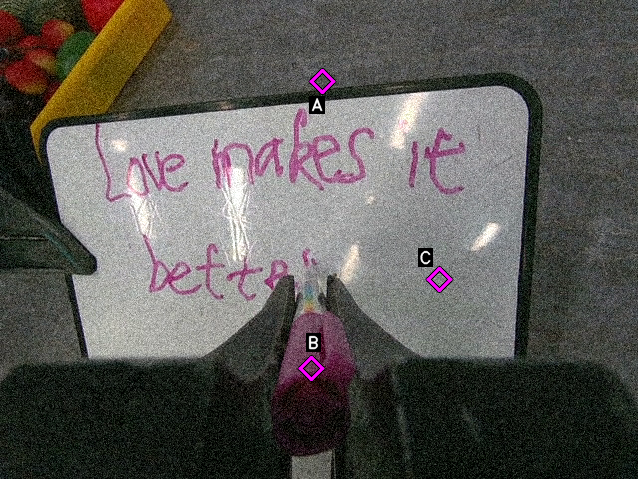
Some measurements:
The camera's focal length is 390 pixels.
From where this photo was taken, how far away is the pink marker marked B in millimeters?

approximately 73 millimeters

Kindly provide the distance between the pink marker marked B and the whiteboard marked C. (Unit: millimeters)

approximately 144 millimeters

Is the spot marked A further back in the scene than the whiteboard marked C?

yes

